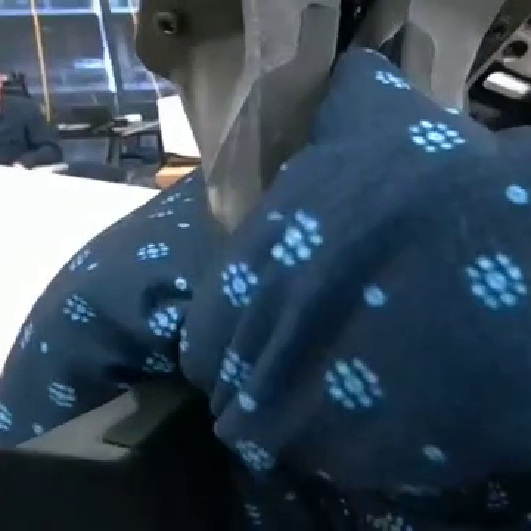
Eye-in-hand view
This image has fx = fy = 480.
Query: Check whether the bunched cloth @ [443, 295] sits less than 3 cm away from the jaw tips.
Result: nope
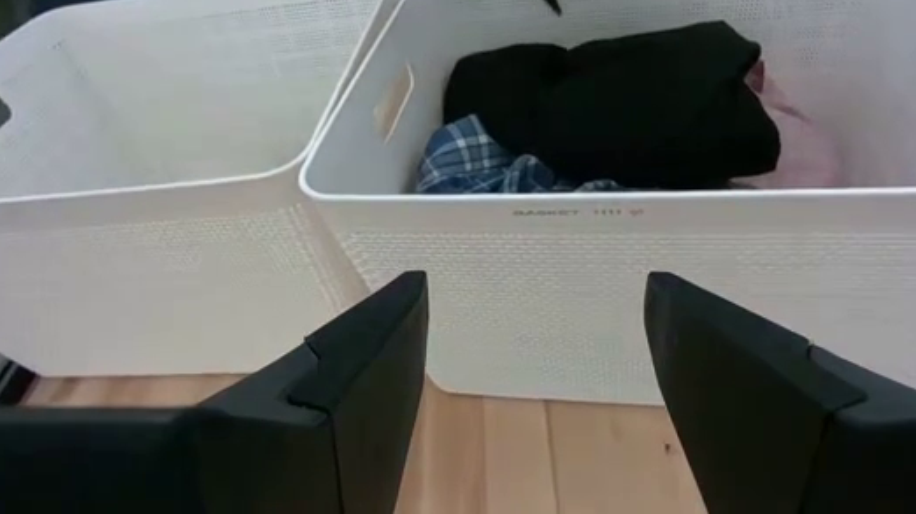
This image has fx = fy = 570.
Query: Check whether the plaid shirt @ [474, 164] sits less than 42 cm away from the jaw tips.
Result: yep
